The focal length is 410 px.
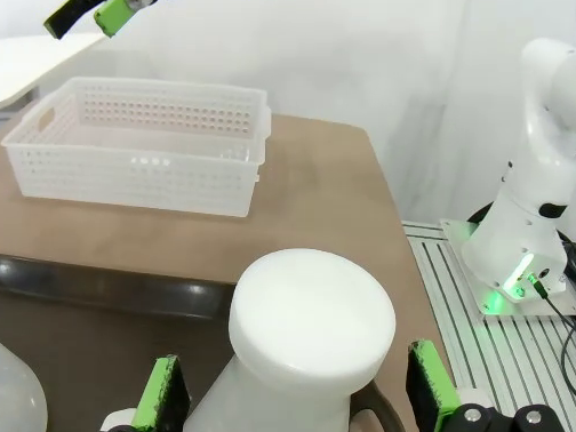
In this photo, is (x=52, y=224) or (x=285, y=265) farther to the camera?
(x=52, y=224)

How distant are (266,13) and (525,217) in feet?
3.058

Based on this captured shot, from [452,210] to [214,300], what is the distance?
152.0 centimetres

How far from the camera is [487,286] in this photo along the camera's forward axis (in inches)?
27.23

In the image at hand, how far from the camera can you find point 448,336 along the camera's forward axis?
1.896 feet

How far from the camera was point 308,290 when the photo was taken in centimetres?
11.7

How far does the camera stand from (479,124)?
143.9 cm

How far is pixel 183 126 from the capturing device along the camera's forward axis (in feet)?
1.869

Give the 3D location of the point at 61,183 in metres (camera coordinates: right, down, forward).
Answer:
(-0.239, -0.037, 0.392)

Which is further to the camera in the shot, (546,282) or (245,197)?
(546,282)

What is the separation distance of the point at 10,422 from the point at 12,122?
1.727 ft

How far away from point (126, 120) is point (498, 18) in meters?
1.273

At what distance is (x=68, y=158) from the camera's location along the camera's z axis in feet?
1.223

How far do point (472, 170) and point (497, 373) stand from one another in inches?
46.41

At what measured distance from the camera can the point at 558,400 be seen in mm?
505

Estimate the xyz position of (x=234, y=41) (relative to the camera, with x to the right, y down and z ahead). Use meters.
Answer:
(-0.161, -0.542, 1.205)

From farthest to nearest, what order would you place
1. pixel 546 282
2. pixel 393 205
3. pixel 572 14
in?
pixel 572 14 > pixel 546 282 > pixel 393 205

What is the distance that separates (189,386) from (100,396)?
2.56 inches

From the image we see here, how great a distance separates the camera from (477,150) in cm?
150.4

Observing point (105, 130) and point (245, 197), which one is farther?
point (105, 130)

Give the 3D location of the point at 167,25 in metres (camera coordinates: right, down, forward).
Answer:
(-0.363, -0.587, 1.145)

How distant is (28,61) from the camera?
0.785m

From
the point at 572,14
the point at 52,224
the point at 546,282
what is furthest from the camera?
the point at 572,14
